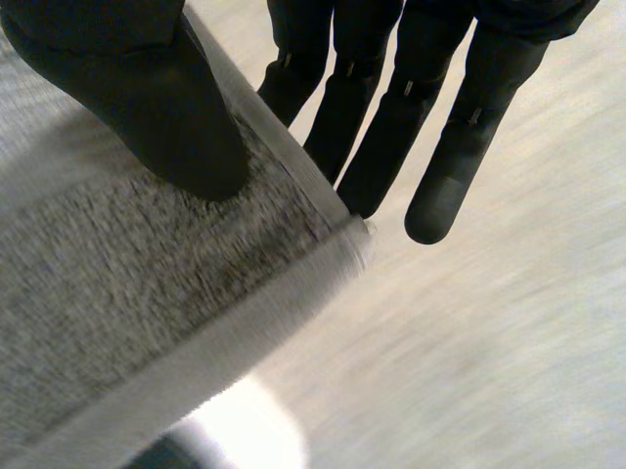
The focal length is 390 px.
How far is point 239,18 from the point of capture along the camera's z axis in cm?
47.4

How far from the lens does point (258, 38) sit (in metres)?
0.48
